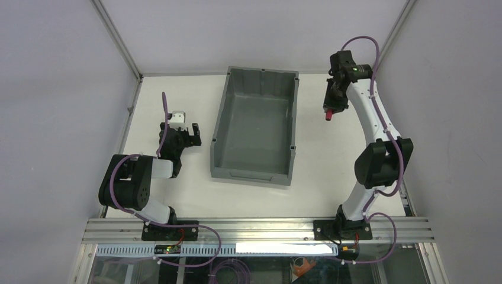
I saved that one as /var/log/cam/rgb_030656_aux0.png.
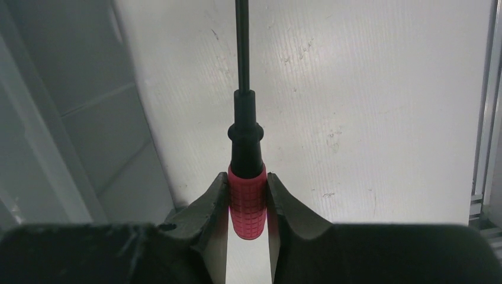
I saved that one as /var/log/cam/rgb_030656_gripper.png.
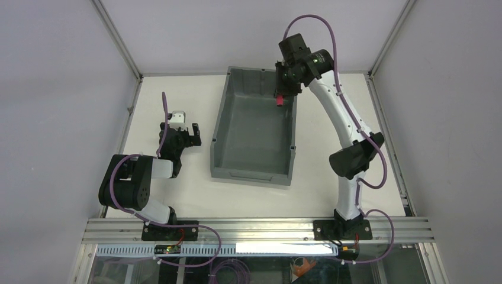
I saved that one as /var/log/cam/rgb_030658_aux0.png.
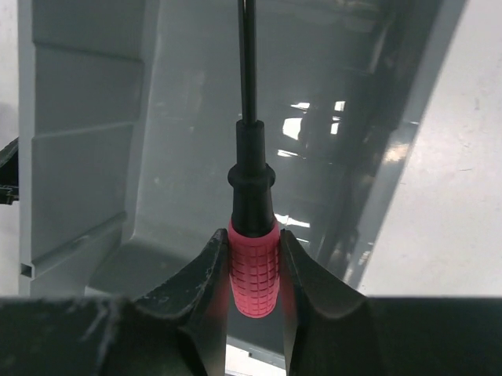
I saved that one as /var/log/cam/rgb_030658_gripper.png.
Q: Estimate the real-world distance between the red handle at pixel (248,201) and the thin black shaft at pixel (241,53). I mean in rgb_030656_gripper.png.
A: approx 2.9 inches
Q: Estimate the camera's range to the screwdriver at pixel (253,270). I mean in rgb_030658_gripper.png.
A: I'd estimate 5.3 inches.
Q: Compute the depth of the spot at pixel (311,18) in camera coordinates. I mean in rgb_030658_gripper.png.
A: Estimated at 13.5 inches.
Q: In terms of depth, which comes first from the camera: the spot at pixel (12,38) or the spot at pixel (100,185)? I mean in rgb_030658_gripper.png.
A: Going with the spot at pixel (100,185).
